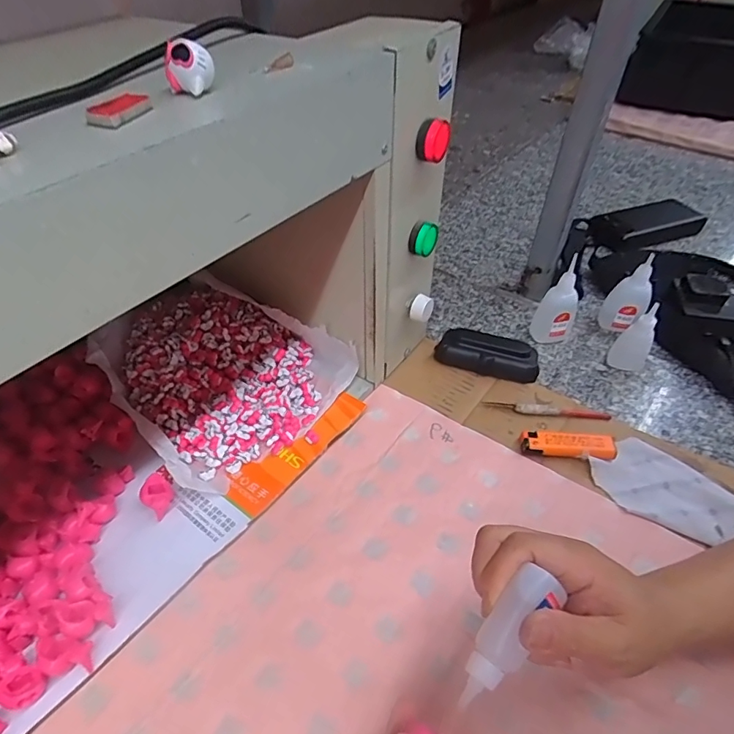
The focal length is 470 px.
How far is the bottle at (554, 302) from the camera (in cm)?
52.4
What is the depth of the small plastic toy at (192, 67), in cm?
23.1
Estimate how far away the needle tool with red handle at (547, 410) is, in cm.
46.7
